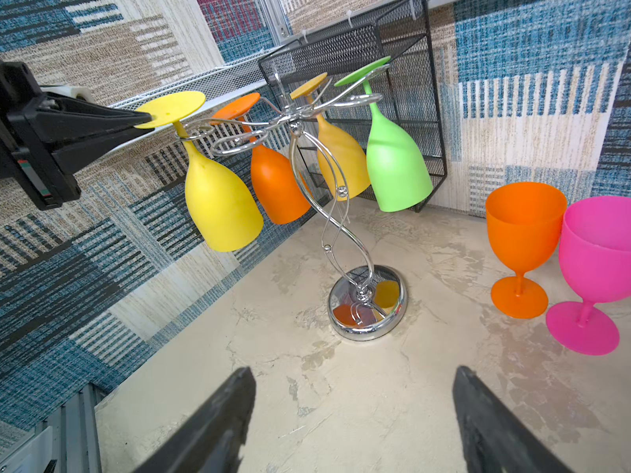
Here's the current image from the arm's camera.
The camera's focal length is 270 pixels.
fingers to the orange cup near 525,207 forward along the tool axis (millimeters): 272
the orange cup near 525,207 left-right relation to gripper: right
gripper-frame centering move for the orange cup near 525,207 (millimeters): 230 right, 42 down
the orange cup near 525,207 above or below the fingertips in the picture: above
